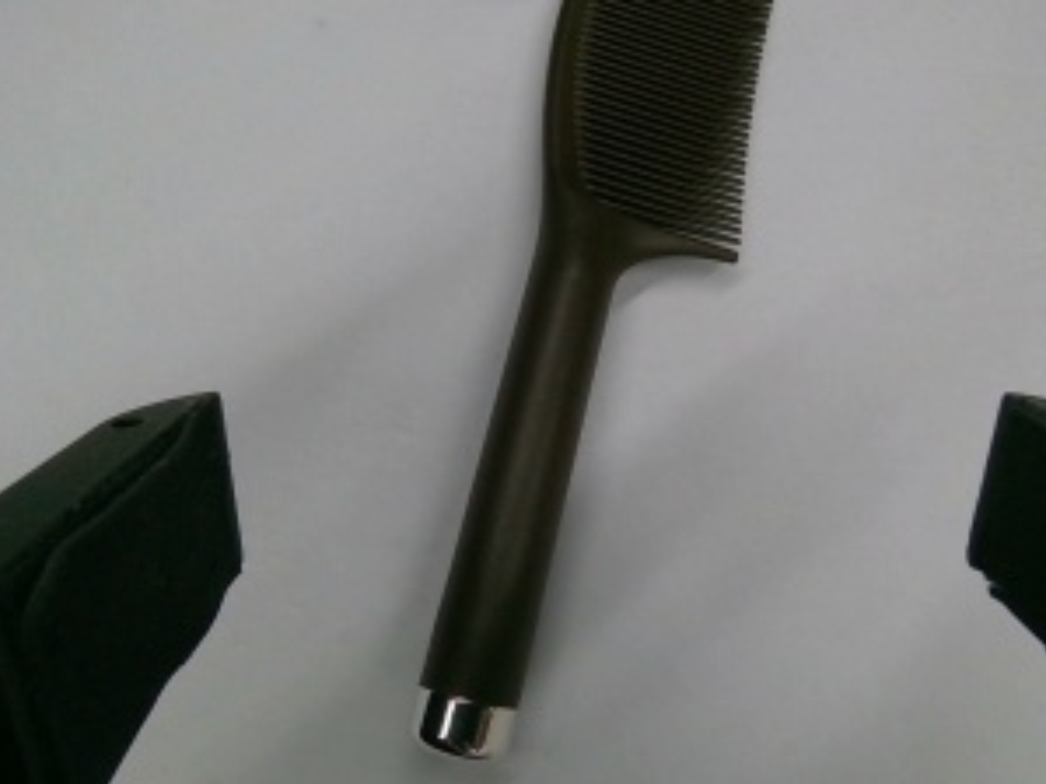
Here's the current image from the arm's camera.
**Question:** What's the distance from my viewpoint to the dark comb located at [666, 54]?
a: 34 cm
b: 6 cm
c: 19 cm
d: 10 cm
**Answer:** c

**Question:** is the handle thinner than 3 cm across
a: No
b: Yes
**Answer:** b

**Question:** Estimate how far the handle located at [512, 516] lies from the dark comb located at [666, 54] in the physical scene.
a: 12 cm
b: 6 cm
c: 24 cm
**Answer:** a

